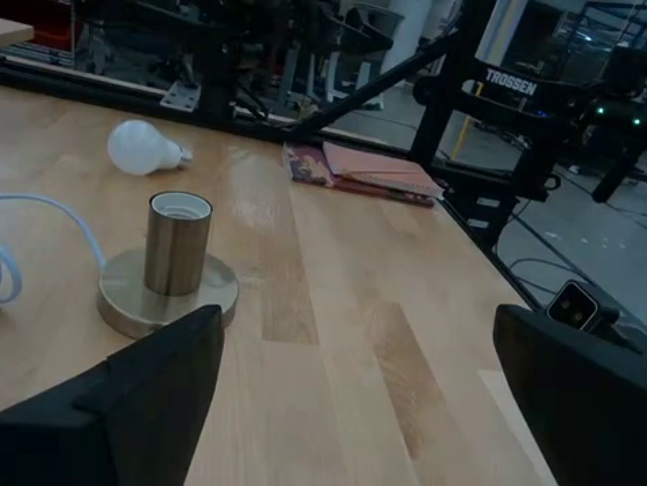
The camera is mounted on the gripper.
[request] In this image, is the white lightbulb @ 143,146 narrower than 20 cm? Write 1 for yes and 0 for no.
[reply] 1
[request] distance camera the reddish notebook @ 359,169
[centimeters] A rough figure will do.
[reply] The depth of the reddish notebook @ 359,169 is 64 cm.
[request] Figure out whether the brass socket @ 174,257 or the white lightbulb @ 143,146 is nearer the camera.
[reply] Out of the white lightbulb @ 143,146 and the brass socket @ 174,257, closest to the camera is the brass socket.
